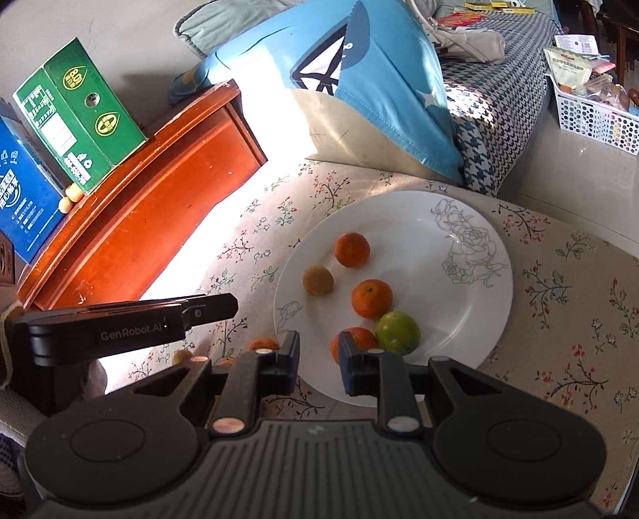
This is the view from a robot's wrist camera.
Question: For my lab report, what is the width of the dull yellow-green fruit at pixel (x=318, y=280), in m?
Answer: 0.026 meters

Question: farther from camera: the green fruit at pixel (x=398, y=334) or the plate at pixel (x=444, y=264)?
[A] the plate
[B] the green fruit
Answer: A

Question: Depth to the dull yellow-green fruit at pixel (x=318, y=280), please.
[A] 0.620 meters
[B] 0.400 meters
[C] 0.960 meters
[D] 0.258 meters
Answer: D

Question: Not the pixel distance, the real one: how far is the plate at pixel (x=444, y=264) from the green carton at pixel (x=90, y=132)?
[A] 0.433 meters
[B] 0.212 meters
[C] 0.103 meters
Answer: A

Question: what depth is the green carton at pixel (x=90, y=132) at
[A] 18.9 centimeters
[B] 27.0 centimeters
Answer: B

